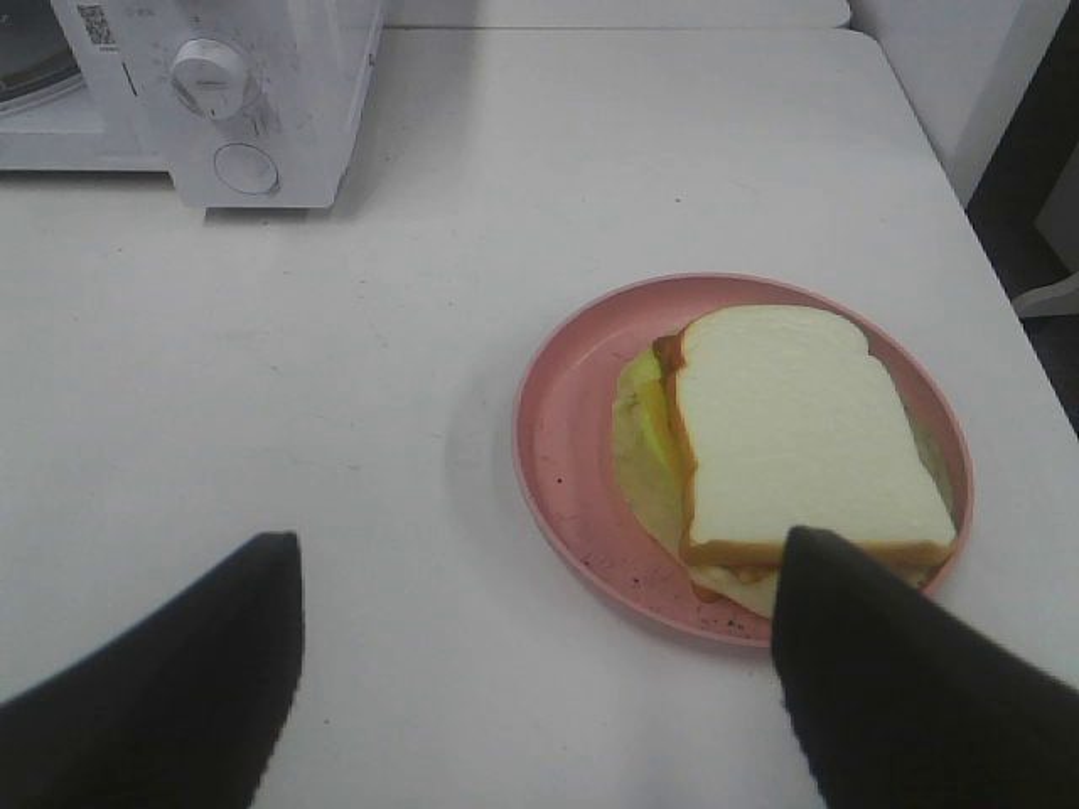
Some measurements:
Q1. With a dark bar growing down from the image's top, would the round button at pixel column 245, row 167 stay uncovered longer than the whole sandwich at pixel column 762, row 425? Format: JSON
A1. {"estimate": "no"}

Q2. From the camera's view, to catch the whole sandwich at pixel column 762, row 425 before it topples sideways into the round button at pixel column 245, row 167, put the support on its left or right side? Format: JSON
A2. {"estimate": "left"}

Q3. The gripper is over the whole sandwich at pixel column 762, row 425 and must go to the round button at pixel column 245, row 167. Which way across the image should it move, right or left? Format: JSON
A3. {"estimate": "left"}

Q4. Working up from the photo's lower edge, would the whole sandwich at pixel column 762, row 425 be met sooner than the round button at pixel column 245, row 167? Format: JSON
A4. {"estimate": "yes"}

